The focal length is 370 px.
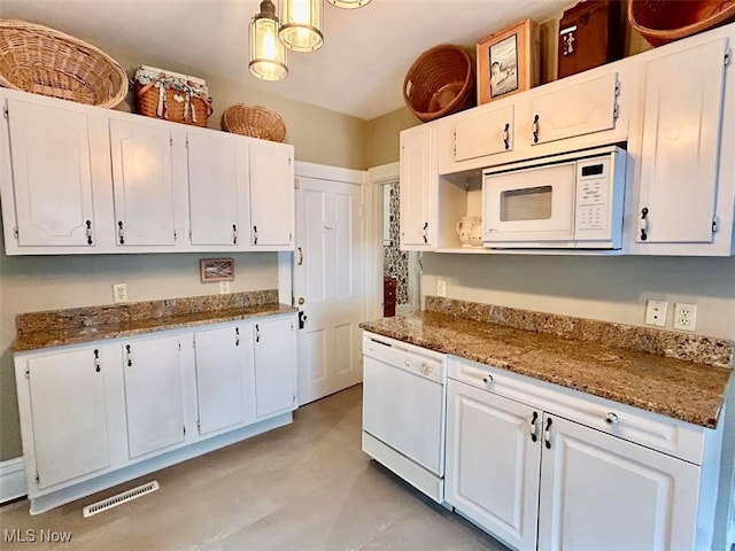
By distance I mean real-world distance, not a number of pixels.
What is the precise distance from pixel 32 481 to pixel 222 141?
2.22 m

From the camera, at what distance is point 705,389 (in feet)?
4.40

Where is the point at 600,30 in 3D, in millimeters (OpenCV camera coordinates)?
(1079, -1138, 1726)

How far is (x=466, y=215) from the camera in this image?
101 inches

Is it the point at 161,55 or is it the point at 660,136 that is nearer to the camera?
the point at 660,136

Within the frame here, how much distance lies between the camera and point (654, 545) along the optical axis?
4.19ft

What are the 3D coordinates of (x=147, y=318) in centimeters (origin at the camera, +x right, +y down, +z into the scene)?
(-149, 29, 252)

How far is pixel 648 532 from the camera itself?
129cm

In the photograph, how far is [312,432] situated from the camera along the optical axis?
2.91 meters

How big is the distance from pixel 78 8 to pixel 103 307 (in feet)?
5.52

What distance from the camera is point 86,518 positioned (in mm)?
1987

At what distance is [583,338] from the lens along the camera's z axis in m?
2.00

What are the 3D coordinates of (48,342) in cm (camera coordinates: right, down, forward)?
(-167, 35, 195)

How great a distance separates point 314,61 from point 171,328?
1.99 meters

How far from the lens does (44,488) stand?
1980mm

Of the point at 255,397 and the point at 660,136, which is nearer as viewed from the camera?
the point at 660,136

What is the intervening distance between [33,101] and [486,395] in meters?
2.70

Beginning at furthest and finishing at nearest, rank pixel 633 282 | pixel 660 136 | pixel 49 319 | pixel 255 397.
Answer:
1. pixel 255 397
2. pixel 49 319
3. pixel 633 282
4. pixel 660 136

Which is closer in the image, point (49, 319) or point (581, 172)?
point (581, 172)

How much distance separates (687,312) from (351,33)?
7.43ft

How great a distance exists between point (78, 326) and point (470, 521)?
8.37 feet

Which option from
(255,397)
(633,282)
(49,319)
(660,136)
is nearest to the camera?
(660,136)

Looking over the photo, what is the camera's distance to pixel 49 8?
1.96 metres
